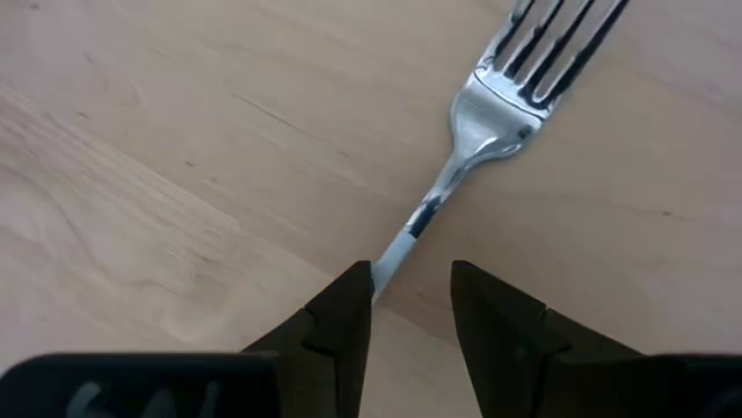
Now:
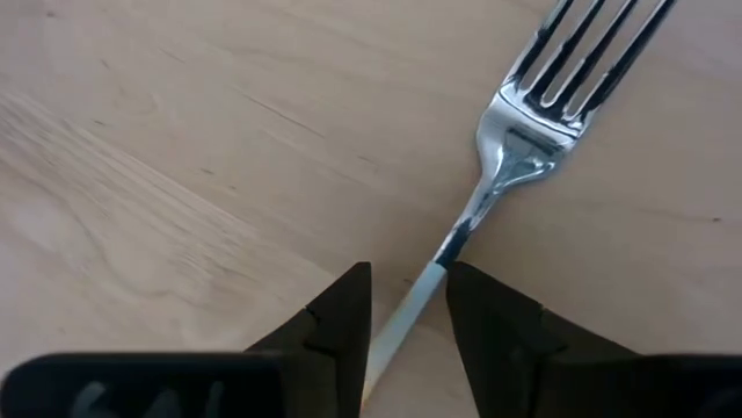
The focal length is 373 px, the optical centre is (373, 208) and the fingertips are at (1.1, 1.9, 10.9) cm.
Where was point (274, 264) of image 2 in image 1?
[254, 254]
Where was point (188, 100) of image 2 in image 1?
[171, 94]
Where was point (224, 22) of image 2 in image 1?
[208, 20]
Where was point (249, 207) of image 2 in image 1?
[231, 199]
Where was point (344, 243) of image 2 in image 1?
[319, 232]
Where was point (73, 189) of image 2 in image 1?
[55, 180]
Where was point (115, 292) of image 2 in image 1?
[97, 281]
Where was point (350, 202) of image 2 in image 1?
[326, 192]
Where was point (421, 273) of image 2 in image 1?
[383, 255]
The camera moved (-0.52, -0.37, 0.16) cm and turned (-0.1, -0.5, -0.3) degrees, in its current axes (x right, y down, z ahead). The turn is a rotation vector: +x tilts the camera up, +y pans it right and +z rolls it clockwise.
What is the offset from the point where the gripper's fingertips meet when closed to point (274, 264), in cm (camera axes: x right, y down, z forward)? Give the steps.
In image 1: (254, 254)
Lens distortion: small
Corrected for the turn = (254, 254) rotated by (0.1, 0.5, 0.3) degrees = (257, 253)
Disparity in x = 257 - 274 = -17 px
Pixels from centre = 257 - 373 = -116 px
Depth = (focal length · move right - pixels from centre · move ahead) / disparity = (373 · (-0.52) - (-116) · 0.16) / (-17) = (-193.96 - (-18.56)) / (-17) = -175.4 / (-17) = 10.3 cm
Right of the camera = (x - centre x) · depth / focal length = (274 - 373) · 10.3 / 373 = -2.7 cm
Down from the camera = (y - centre y) · depth / focal length = (264 - 208) · 10.3 / 373 = 1.5 cm
From the fingertips = (right, down, depth) - fingertips = (-2.7, 1.5, 10.3) - (1.1, 1.9, 10.9) = (-3.8, -0.4, -0.6) cm
Is that point where the fingertips would close? maybe
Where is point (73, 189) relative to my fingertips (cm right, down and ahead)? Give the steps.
In image 1: (55, 180)
Lens distortion: small, but there's too little parallax to triangulate reliably
Estimated depth ≈ 12.1 cm
Right of the camera = (x - centre x) · depth / focal length = (73 - 373) · 12.1 / 373 = -9.7 cm
Down from the camera = (y - centre y) · depth / focal length = (189 - 208) · 12.1 / 373 = -0.6 cm
From the fingertips = (right, down, depth) - fingertips = (-9.7, -0.6, 12.1) - (1.1, 1.9, 10.9) = (-10.8, -2.5, 1.2) cm
Is that point where the fingertips would close? no
